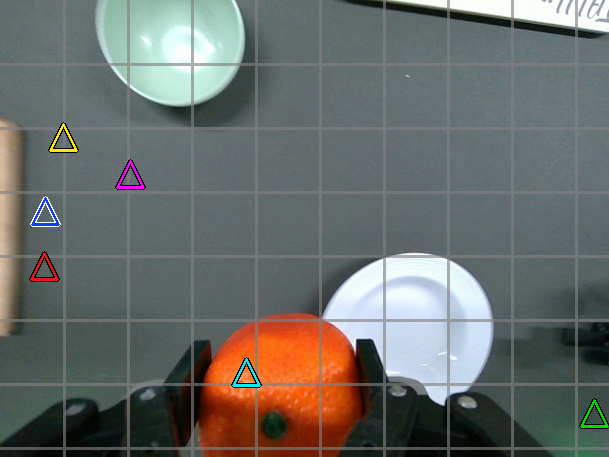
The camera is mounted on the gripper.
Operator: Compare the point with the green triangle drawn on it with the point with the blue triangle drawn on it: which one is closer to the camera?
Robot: point with the blue triangle drawn on it
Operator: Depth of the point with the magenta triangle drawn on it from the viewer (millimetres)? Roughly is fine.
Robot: 420
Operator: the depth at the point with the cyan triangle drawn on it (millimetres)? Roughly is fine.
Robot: 126
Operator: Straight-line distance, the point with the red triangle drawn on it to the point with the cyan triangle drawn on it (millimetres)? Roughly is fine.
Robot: 415
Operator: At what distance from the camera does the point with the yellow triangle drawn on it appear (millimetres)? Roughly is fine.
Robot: 406
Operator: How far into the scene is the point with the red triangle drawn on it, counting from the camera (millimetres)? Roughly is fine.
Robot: 426
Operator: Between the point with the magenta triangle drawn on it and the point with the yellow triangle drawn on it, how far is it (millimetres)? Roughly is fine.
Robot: 81
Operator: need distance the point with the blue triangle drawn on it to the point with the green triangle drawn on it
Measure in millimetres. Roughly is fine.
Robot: 796
